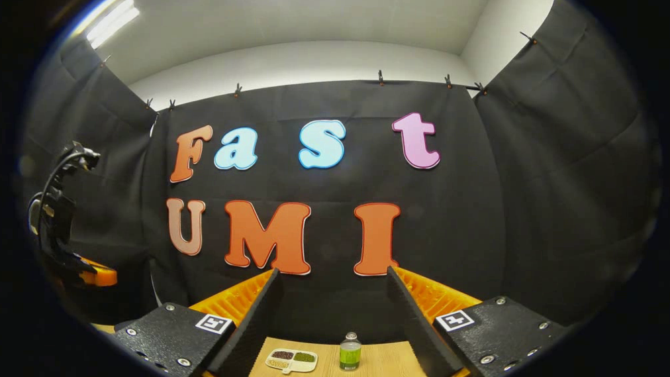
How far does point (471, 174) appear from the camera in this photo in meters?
0.72

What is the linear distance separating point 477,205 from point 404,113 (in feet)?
1.73

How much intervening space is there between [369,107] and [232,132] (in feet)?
2.06

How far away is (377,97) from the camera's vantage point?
859 millimetres

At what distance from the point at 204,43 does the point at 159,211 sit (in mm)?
2533

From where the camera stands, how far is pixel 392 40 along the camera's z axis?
1.97 meters

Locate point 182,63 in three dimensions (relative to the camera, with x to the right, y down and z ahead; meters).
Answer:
(-2.276, -2.035, 1.944)

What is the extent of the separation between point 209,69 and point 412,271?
2.97 m

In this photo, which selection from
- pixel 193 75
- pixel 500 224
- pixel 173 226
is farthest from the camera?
pixel 193 75

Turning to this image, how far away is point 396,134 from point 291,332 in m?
1.00

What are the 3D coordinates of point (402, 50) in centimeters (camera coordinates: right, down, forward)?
(85.2, -192.1, 198.8)

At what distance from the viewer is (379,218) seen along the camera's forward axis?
708mm

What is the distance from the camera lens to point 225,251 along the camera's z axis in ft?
2.35

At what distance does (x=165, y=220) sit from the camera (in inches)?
30.62

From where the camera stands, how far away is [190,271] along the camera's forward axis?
2.303ft

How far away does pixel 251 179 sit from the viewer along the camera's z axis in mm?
786

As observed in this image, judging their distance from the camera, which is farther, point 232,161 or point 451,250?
point 232,161

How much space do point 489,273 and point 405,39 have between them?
284.4 cm

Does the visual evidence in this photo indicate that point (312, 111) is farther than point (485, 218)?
Yes

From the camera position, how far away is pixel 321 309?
0.65 metres

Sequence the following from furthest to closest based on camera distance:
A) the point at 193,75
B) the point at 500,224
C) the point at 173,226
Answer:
the point at 193,75 > the point at 173,226 > the point at 500,224

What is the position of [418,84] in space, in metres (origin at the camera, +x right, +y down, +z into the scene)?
(0.424, -0.581, 0.872)

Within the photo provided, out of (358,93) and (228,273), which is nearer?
(228,273)
